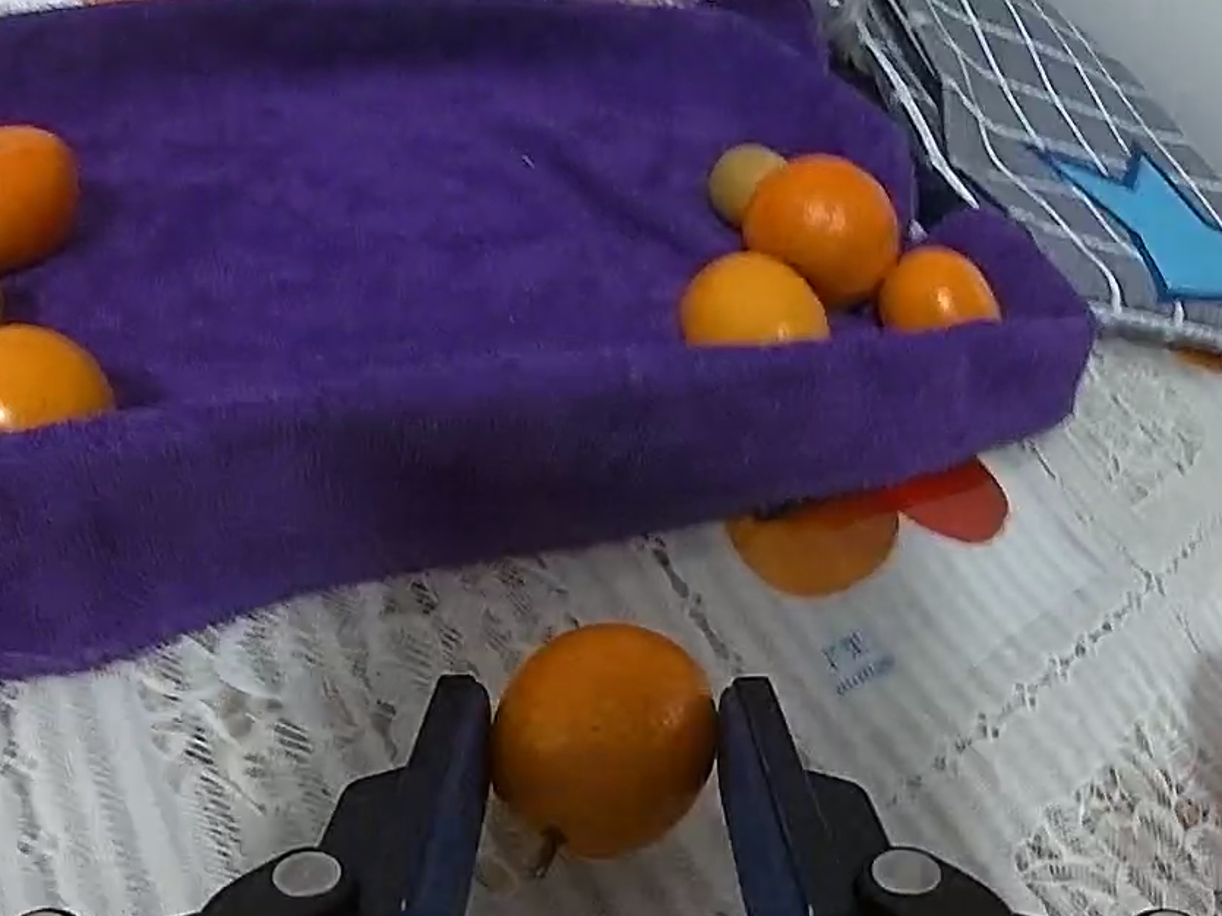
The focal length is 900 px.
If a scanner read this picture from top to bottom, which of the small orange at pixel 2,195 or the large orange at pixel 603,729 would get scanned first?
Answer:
The small orange
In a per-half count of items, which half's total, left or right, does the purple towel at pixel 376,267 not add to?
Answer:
Right
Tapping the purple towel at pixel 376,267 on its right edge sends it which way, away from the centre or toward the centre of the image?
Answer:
Away from the centre
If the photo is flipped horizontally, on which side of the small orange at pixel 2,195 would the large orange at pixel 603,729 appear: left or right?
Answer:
Left
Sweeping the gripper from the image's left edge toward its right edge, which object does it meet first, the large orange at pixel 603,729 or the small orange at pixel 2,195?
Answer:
The small orange
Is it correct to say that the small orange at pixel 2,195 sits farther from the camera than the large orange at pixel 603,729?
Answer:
Yes
